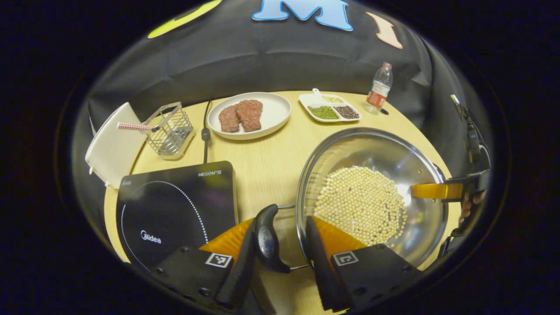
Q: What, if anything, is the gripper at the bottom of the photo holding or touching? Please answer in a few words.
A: The black handle of a metal pan.
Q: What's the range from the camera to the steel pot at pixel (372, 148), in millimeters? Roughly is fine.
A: Approximately 209mm.
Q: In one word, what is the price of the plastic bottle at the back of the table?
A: Unknown; the photo does not show its price.
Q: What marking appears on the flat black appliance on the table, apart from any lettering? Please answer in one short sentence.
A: A curved line and a curved row of light dots are marked on its surface.
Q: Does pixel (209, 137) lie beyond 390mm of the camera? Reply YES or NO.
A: NO.
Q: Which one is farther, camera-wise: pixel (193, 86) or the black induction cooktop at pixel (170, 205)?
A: Pixel (193, 86).
